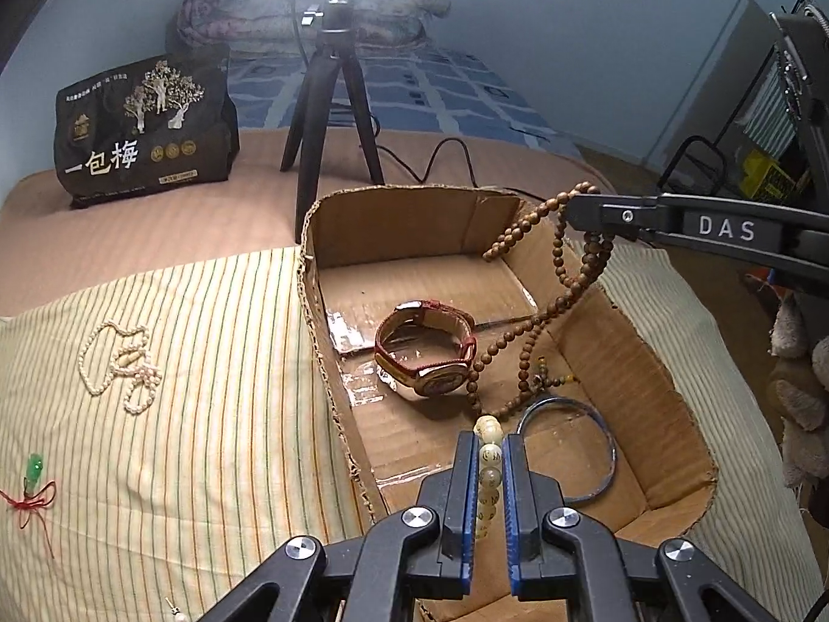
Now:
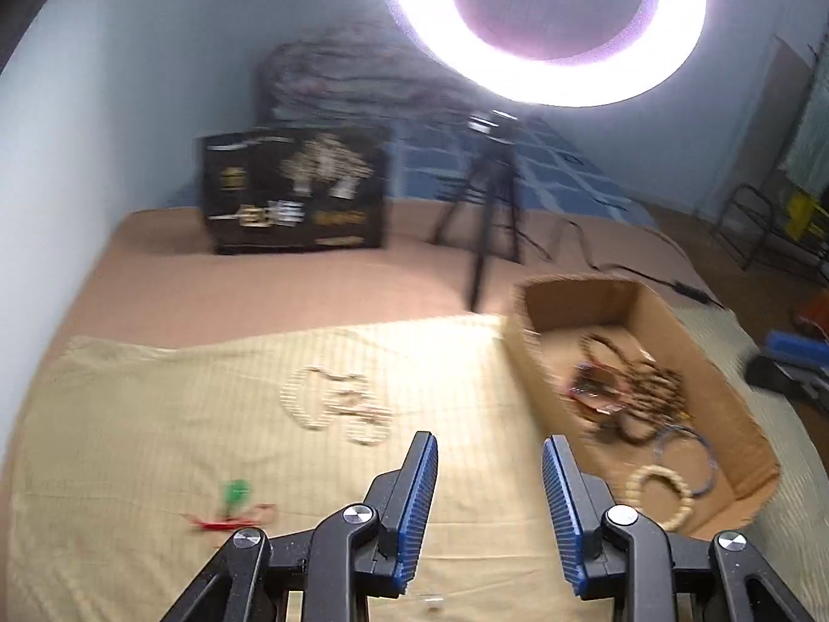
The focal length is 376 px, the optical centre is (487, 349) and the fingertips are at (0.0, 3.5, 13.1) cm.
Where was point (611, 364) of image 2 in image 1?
[461, 307]
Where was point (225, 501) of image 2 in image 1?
[27, 478]
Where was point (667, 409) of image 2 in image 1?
[544, 373]
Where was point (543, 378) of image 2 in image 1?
[311, 322]
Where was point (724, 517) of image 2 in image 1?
[637, 531]
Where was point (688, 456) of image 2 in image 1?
[573, 441]
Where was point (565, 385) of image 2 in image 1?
[376, 333]
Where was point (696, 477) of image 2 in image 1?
[586, 472]
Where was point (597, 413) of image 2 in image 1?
[411, 374]
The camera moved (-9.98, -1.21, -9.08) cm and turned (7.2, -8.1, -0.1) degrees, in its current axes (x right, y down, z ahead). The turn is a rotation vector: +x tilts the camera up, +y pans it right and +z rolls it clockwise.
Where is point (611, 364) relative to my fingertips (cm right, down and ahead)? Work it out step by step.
In image 1: (461, 307)
Lens distortion: small
Without the rotation = (461, 307) rotated by (-7.2, 8.1, 0.1) degrees = (514, 354)
Parallax in x = 514 − 611 = -97 px
Pixels from centre = 514 − 487 = 27 px
Depth = (focal length × move right − pixels from centre × move ahead) ÷ parallax = (376 × (-9.98) − 27 × (-9.08)) ÷ (-97) = (-3752.48 − (-245.16)) ÷ (-97) = -3507.32 ÷ (-97) = 36.2 cm
Right of the camera ≈ 12.3 cm
Down from the camera ≈ 1.5 cm
From the fingertips = (right, down, depth) − fingertips = (12.3, 1.5, 36.2) − (0.0, 3.5, 13.1) = (12.3, -2.0, 23.1) cm
Between the fingers? no
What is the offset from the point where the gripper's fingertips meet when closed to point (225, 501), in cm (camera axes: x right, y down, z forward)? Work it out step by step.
In image 1: (27, 478)
Lens distortion: too large to triangulate
Depth by eye ≈ 19.8 cm
Right of the camera ≈ -18.3 cm
Down from the camera ≈ 10.6 cm
From the fingertips = (right, down, depth) − fingertips = (-18.3, 10.6, 19.8) − (0.0, 3.5, 13.1) = (-18.3, 7.1, 6.7) cm
Between the fingers? no
